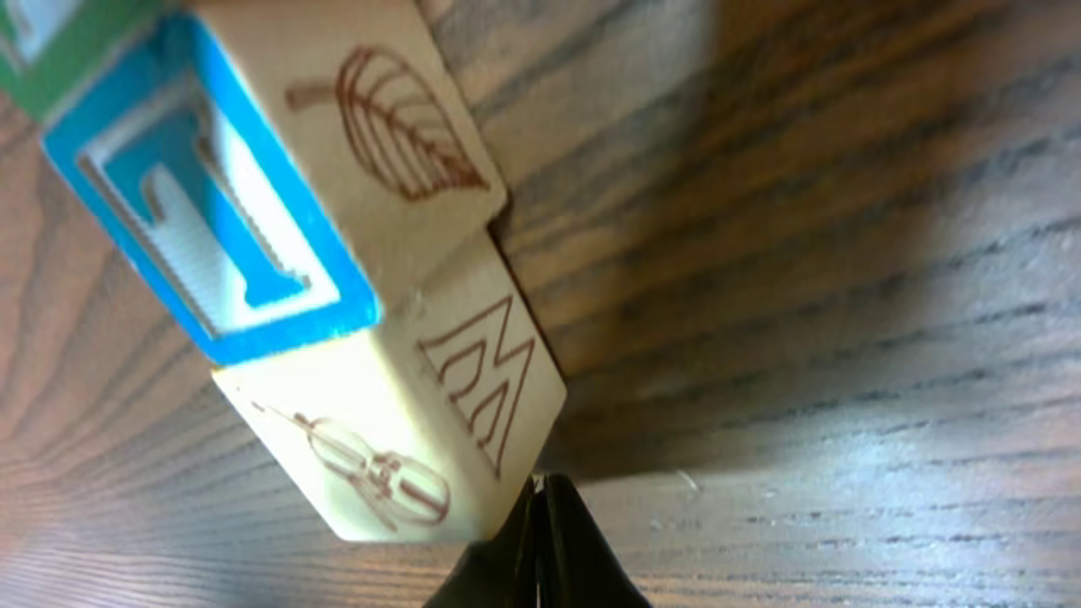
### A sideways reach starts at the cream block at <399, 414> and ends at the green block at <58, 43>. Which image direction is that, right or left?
left

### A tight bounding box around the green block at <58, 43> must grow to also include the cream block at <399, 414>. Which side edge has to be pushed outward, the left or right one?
right

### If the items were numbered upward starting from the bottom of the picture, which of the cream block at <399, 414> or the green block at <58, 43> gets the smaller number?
the cream block

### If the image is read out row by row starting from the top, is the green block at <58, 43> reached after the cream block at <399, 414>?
no

